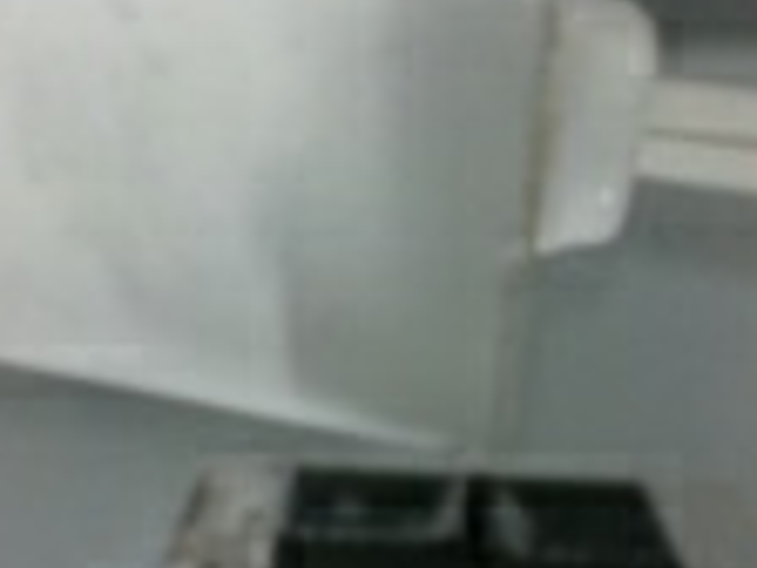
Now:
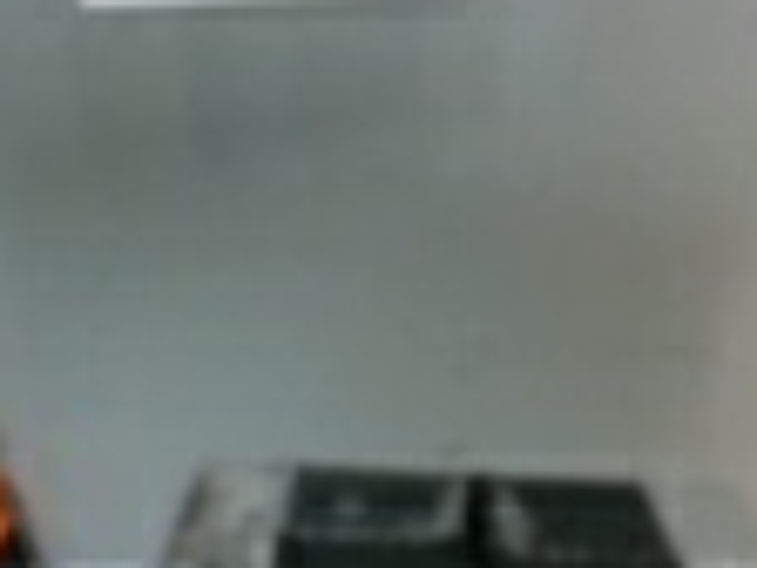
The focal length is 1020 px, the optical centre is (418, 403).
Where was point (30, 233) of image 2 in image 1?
out of view
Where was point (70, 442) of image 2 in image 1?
out of view
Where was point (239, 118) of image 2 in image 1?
[195, 422]
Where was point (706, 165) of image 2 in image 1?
out of view
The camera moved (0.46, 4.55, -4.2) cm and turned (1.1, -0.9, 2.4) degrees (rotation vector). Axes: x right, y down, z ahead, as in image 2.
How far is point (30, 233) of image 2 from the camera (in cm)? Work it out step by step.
Same point in image 1: out of view, so can't triangulate
Depth by eye ≈ 15.8 cm
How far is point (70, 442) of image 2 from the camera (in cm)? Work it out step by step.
Same point in image 1: out of view, so can't triangulate
Depth by eye ≈ 18.0 cm
